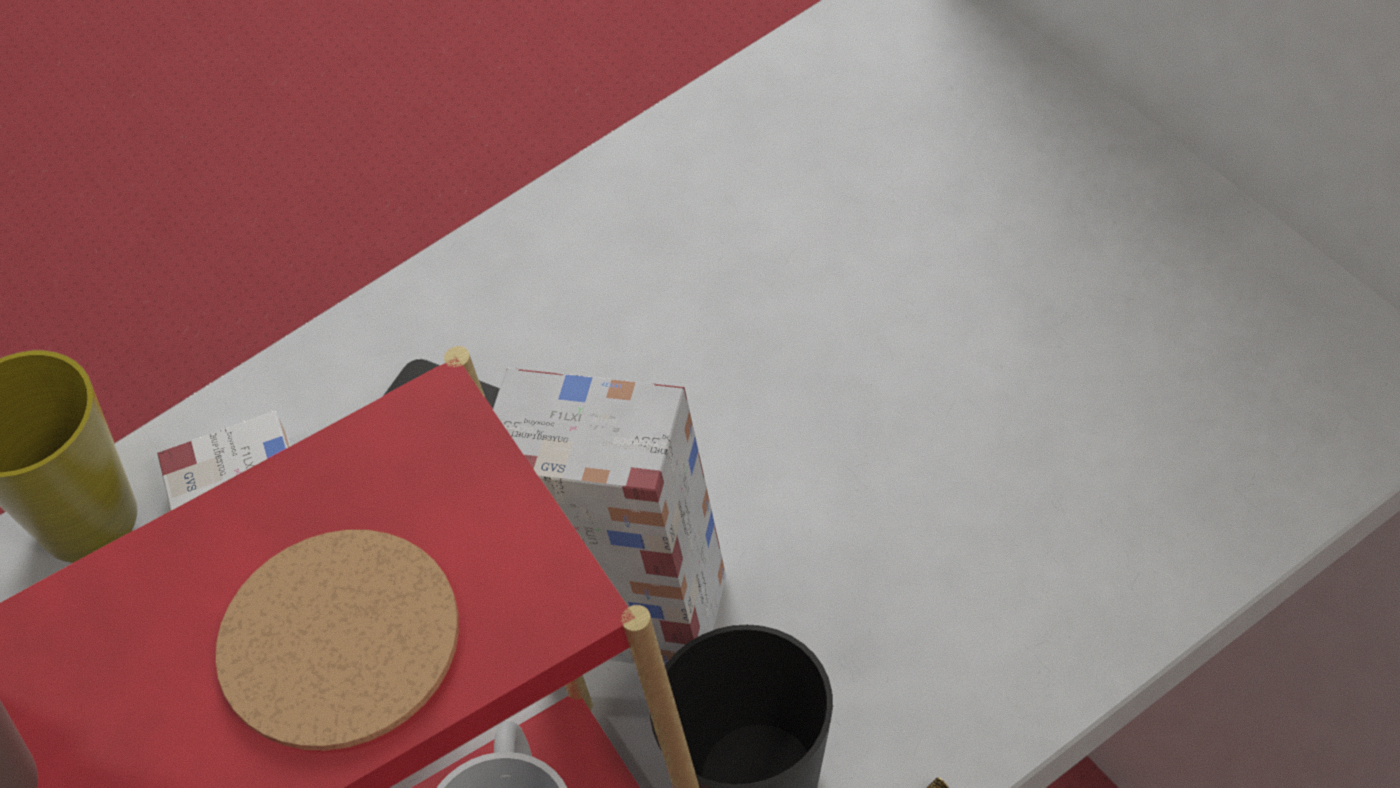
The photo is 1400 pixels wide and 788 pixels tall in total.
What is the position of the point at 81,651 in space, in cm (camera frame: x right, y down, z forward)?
(-24.4, 10.2, 83.6)

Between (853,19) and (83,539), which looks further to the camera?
(853,19)

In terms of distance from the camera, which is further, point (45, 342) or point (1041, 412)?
point (45, 342)

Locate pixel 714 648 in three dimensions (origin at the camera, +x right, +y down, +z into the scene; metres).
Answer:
(0.007, 0.130, 1.083)

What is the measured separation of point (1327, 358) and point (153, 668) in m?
0.71

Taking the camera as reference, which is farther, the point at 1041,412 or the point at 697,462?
the point at 1041,412

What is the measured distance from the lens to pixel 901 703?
44.60 inches

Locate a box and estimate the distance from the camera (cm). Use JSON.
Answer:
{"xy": [626, 489], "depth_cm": 101.6}

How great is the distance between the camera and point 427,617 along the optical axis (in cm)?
82.1

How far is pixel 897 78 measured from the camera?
1.40m

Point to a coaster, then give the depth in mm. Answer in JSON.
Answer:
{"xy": [337, 640], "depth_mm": 820}

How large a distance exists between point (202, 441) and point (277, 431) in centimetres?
4.5

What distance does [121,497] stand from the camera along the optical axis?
4.061 ft

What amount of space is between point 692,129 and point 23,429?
0.46 m

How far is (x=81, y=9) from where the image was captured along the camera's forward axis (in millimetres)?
2975

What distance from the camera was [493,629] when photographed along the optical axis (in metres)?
0.82

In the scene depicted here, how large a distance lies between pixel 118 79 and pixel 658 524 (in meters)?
2.06

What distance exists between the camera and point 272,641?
2.701 feet

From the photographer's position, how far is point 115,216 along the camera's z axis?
2.73 metres
